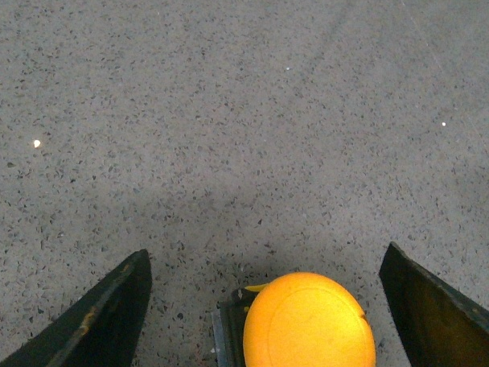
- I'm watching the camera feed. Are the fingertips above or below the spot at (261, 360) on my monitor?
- above
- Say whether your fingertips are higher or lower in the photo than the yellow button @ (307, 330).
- higher
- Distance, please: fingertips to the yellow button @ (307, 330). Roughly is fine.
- approx. 3 centimetres
